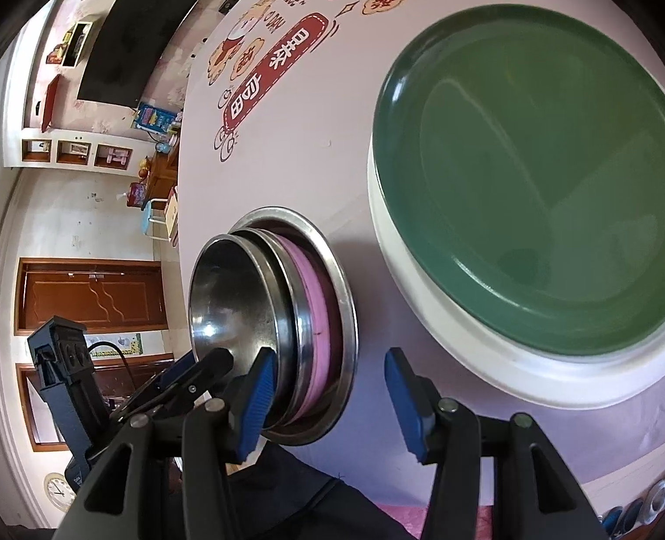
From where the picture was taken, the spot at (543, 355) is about 86 mm away.
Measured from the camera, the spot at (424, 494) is 126 mm away.
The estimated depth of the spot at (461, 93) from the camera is 95 mm.
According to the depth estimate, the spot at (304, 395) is 121 mm from the camera.
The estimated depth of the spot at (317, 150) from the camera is 205 mm.
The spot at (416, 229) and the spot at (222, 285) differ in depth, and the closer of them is the spot at (416, 229).
